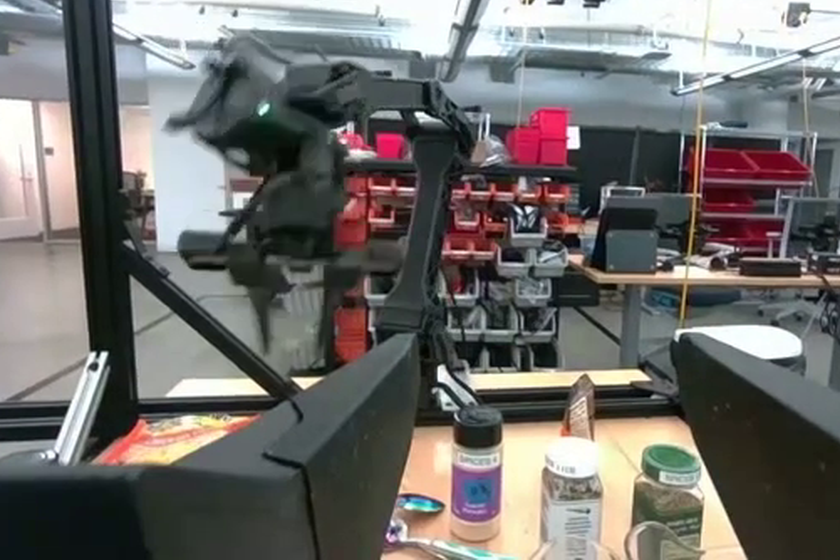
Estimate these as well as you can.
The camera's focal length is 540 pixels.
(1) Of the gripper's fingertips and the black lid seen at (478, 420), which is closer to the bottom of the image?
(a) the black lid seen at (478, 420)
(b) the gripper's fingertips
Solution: (a)
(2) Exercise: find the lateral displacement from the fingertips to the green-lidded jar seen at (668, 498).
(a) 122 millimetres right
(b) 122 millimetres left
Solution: (a)
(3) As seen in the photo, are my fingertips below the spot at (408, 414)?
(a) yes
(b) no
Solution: (b)
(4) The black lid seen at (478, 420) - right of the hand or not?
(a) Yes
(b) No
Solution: (b)
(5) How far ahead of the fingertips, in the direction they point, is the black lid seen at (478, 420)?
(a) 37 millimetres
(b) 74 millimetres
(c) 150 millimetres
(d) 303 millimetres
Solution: (d)
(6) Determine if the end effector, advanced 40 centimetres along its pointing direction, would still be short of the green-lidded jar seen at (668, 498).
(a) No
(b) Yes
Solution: (a)
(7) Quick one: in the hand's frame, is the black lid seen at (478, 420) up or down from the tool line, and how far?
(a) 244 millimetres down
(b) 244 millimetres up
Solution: (a)
